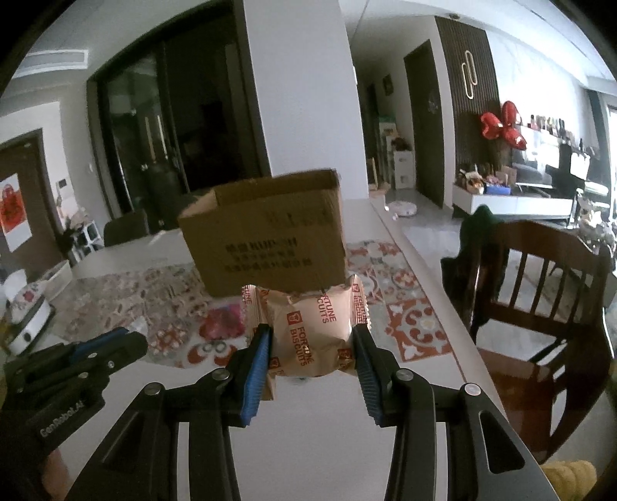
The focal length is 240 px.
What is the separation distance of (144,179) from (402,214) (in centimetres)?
257.4

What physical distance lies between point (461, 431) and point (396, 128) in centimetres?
434.7

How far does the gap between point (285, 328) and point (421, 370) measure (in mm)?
177

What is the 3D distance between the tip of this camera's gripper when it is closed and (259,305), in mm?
34

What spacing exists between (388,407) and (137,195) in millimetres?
2222

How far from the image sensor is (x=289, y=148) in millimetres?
1307

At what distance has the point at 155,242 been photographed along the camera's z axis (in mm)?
699

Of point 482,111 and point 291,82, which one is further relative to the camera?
point 482,111

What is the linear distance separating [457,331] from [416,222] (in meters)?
2.258

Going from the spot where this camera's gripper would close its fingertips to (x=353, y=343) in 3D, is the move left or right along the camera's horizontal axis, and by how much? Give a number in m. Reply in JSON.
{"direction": "right", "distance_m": 0.019}

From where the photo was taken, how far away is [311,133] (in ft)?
4.131

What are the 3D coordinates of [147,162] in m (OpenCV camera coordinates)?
(-1.309, -0.818, 1.422)

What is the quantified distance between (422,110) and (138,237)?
10.786 ft

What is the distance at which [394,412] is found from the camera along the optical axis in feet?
0.200

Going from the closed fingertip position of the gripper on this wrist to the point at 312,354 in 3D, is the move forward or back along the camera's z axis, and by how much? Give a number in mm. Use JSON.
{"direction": "back", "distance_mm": 22}

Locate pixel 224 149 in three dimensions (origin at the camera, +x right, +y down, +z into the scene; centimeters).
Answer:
(-63.0, -82.8, 147.4)

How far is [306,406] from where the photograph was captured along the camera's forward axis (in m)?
0.199

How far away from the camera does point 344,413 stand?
18.8cm

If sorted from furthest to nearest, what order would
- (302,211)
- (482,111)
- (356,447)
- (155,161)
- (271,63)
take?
(482,111) > (155,161) > (271,63) > (302,211) > (356,447)

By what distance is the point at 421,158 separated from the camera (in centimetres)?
279.6

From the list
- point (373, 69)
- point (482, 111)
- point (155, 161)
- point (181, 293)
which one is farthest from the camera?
point (373, 69)

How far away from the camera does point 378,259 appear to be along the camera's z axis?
40.0 cm

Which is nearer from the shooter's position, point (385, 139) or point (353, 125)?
point (353, 125)

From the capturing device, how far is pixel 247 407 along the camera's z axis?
66 mm

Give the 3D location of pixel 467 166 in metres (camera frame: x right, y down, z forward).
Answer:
(1.599, -1.025, 1.920)

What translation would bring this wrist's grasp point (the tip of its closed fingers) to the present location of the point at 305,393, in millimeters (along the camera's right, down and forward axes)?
(-7, 91, 82)

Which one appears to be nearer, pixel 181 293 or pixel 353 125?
pixel 181 293
